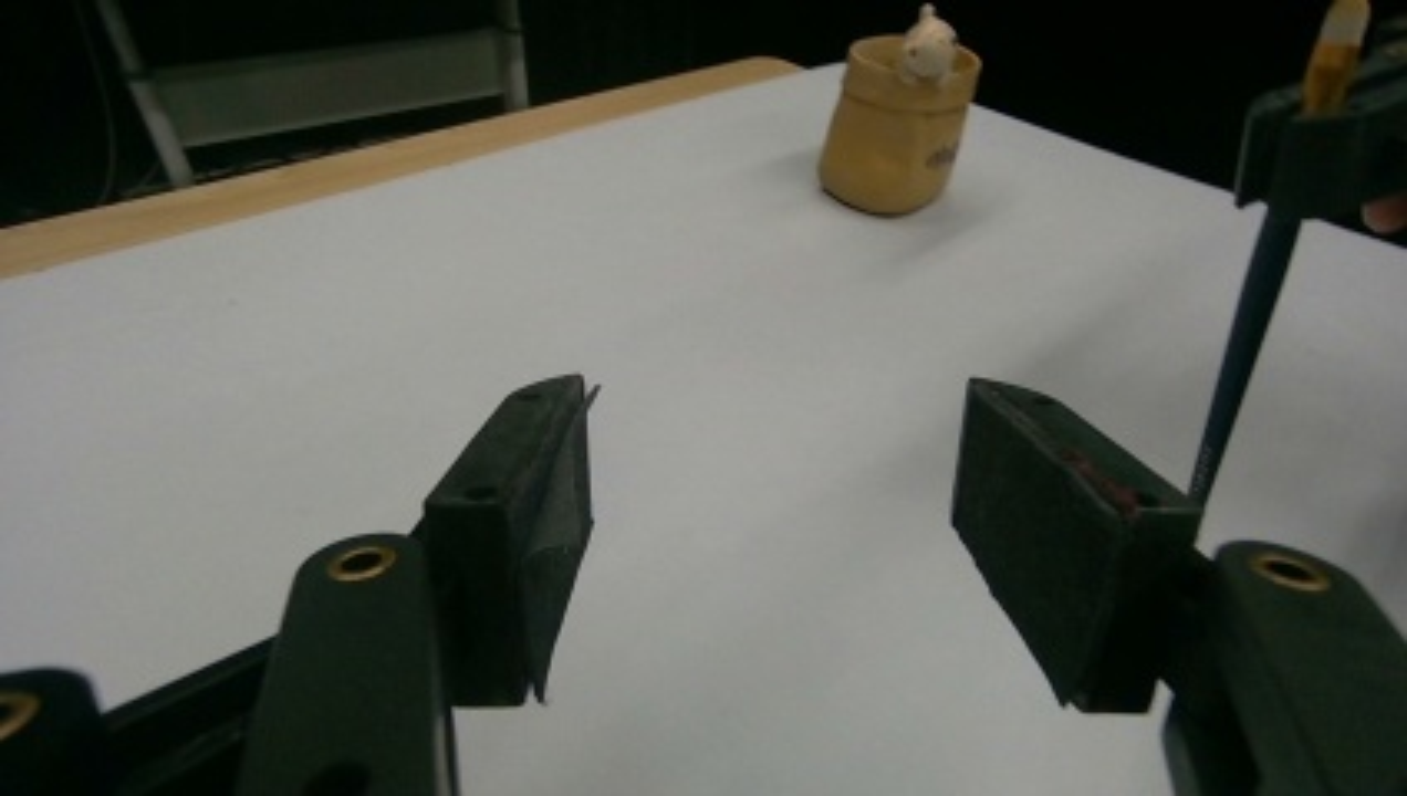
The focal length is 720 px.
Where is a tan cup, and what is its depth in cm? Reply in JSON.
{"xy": [897, 121], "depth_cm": 38.4}
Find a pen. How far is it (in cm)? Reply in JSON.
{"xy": [1332, 67], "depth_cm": 15.8}
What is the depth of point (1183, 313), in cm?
36.5
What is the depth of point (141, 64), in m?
1.314
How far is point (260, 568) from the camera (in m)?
0.219
